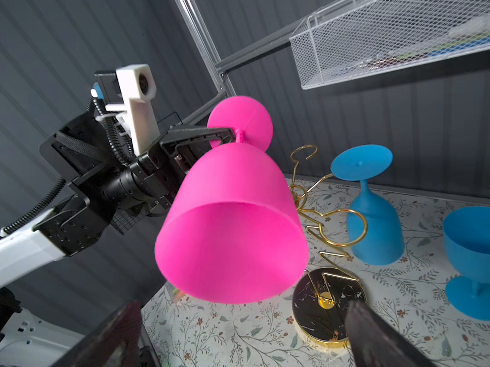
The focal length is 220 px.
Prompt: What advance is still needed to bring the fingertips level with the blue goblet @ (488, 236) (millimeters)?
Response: 201

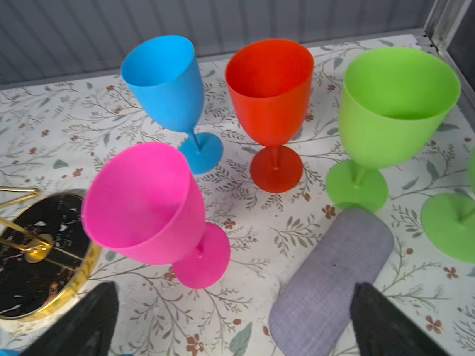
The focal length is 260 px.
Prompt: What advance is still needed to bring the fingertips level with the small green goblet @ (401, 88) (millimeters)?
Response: 180

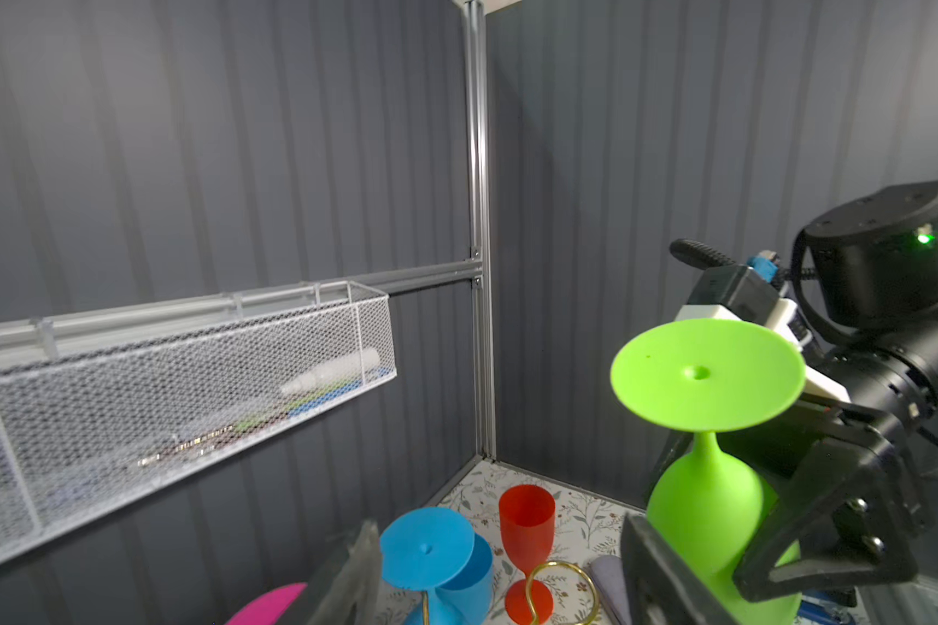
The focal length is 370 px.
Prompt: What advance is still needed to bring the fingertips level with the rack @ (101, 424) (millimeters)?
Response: 154

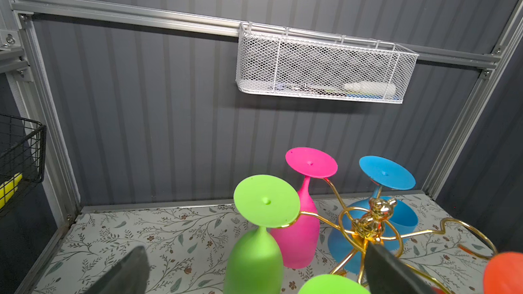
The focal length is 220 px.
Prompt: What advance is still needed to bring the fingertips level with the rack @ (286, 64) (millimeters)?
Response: 379

